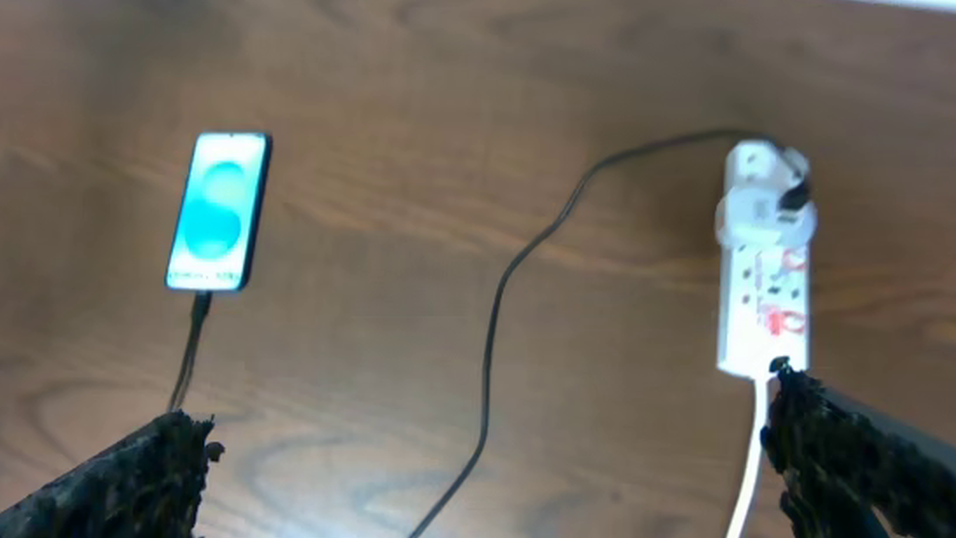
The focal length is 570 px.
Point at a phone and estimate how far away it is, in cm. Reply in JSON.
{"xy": [226, 184], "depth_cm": 53.9}
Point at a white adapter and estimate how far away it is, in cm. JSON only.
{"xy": [766, 231], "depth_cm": 44.7}
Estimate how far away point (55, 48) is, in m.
0.614
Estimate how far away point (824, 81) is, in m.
0.555
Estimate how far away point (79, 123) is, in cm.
58.1
